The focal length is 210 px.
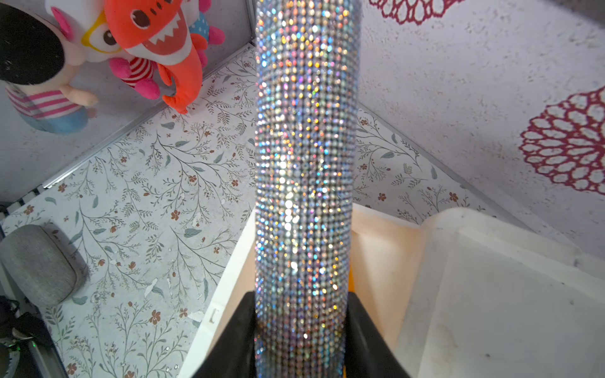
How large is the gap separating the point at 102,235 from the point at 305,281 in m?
0.517

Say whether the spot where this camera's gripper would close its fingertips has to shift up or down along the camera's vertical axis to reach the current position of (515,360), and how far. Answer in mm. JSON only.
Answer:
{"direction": "down", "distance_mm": 55}

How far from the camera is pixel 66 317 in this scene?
1.171 ft

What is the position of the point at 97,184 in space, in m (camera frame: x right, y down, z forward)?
(-0.426, -0.001, 0.446)

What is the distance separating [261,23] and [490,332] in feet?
0.701

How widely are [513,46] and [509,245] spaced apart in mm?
284

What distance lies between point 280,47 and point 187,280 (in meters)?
0.422

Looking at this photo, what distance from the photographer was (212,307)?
0.546 feet

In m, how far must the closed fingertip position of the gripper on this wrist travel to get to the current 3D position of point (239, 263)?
0.101

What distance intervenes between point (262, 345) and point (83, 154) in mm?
629

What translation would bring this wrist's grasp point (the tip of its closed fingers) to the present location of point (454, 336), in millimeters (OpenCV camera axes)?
(104, 44, 47)

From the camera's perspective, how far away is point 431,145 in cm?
48.1

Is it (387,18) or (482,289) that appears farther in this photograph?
(387,18)

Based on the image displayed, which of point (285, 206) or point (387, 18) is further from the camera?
point (387, 18)

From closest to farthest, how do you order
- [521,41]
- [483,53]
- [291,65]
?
[291,65] < [521,41] < [483,53]

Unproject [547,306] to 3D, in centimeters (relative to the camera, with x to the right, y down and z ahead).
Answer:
(17.7, 8.1, 15.1)

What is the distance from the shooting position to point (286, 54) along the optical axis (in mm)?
62

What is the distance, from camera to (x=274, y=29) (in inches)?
2.49

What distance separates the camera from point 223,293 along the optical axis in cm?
17.1

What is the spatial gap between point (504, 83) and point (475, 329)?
35.5cm

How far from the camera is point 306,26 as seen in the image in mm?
61

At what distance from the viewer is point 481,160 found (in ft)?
1.387

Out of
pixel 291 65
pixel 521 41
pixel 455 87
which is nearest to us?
pixel 291 65

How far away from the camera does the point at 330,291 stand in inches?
2.58

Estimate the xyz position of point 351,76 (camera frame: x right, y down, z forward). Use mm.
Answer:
(16, -32, 66)

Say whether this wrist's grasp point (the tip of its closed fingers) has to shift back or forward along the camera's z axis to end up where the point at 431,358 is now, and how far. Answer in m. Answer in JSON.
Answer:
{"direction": "forward", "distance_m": 0.043}

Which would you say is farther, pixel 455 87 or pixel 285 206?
pixel 455 87
